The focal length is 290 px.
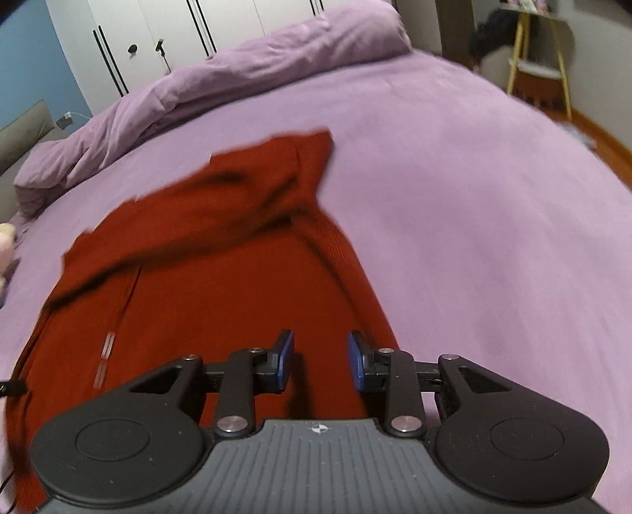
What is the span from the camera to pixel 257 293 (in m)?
0.20

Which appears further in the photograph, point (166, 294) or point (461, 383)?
point (166, 294)

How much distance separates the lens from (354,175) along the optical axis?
284 millimetres

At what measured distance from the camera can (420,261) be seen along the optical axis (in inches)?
7.42

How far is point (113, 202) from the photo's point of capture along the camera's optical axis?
46.7 centimetres

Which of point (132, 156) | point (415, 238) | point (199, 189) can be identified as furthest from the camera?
point (132, 156)

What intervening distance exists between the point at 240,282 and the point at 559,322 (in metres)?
0.21

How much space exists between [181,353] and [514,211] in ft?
0.88

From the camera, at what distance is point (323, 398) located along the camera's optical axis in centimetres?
14.2

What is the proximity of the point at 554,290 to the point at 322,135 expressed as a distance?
0.923ft

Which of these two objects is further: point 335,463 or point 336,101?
point 336,101

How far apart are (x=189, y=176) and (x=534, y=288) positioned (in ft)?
1.38

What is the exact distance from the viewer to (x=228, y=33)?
4.730 ft

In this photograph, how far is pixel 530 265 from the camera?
0.15m

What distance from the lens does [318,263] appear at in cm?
20.7

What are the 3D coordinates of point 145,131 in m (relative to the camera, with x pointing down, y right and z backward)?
(-0.421, -0.542, -0.724)

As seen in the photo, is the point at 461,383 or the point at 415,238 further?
the point at 415,238

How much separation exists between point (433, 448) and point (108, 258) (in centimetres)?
36.0

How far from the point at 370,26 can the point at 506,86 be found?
1495mm

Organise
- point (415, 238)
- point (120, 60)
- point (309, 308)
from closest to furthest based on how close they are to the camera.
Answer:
point (309, 308), point (415, 238), point (120, 60)

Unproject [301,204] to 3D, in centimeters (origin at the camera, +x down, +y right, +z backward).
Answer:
(-5.4, -1.6, -24.7)

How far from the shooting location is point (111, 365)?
0.621ft

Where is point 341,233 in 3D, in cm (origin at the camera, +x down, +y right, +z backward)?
(-2.5, 1.6, -21.4)
